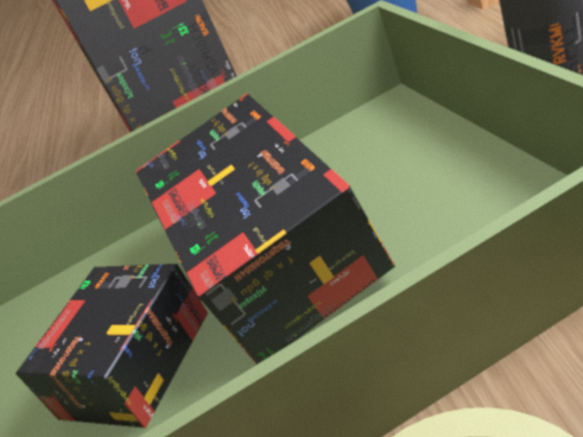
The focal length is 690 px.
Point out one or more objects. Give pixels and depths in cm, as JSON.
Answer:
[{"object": "box", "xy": [143, 27], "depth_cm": 57.3}]

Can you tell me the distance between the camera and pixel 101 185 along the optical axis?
533 millimetres

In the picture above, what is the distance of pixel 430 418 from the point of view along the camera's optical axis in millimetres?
271

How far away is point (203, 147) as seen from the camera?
0.467 metres

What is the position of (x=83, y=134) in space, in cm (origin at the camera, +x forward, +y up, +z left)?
(76.9, 9.2, 22.9)

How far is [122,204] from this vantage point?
546 mm

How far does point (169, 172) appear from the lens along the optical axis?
465mm

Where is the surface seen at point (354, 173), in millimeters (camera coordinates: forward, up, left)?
(509, 33, -47)

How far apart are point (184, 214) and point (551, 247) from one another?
21.1 cm

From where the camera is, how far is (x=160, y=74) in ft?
1.953

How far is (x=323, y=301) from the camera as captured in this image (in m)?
0.386

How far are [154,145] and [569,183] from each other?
0.326 m

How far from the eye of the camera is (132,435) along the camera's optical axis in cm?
38.7

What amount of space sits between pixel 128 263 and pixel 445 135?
0.838ft

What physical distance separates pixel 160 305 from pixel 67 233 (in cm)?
17.1
